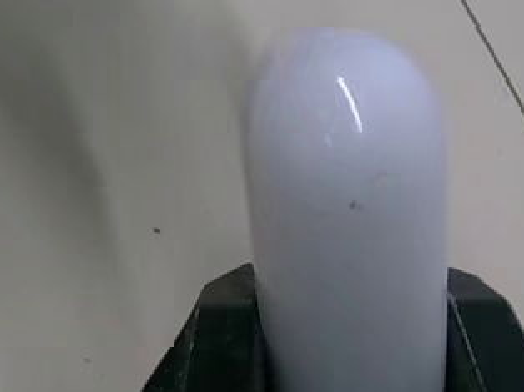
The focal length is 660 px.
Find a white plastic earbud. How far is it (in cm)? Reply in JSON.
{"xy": [344, 130], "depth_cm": 6.4}
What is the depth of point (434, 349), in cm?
7.0
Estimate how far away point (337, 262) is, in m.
0.065
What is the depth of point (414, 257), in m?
0.067
